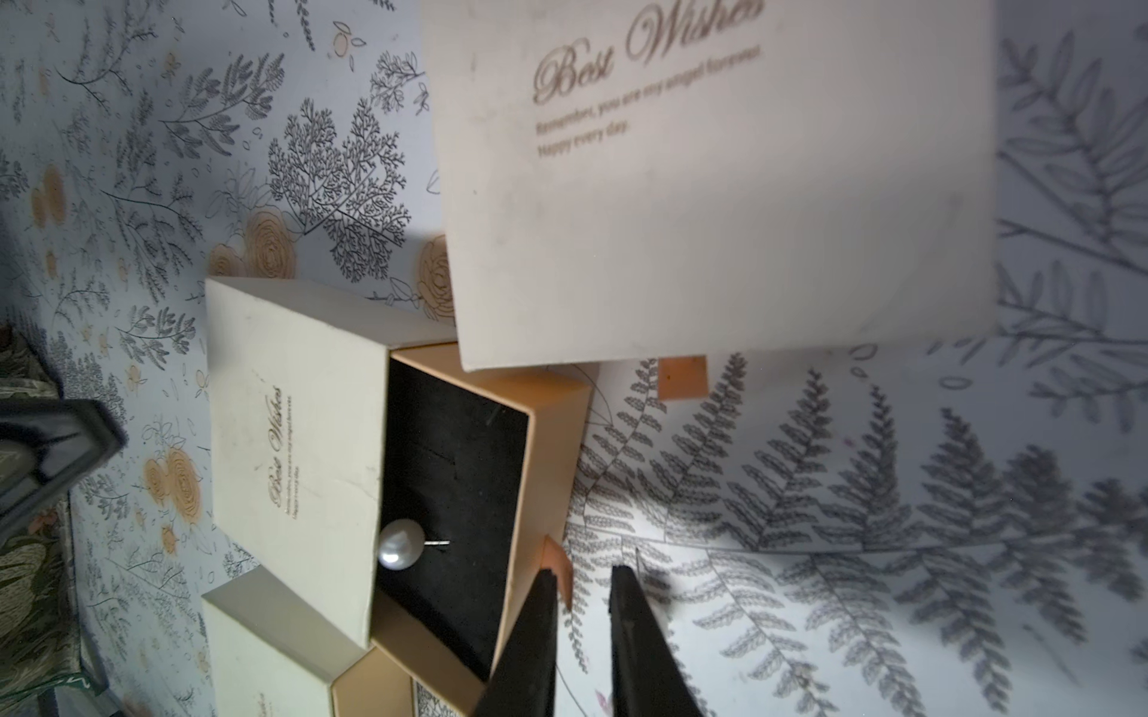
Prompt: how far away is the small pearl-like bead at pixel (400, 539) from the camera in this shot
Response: 12 cm

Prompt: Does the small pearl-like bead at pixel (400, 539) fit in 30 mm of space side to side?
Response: yes

